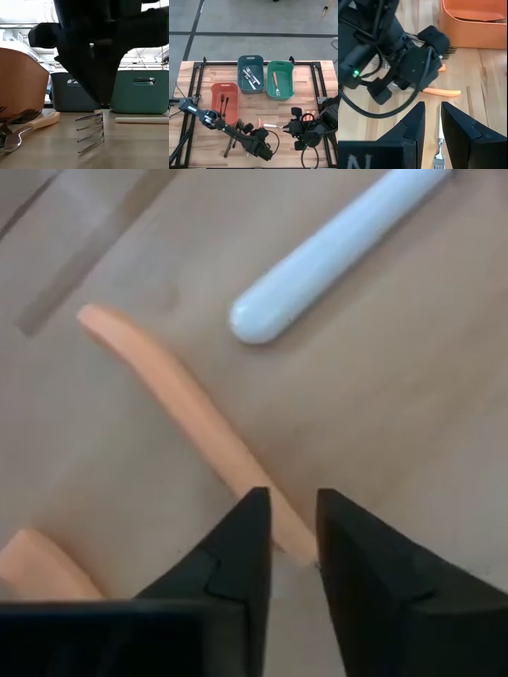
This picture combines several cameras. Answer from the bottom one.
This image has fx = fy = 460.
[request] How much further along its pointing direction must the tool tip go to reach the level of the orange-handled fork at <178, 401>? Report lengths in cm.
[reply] 4.3 centimeters
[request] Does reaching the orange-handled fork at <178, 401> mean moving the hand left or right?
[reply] left
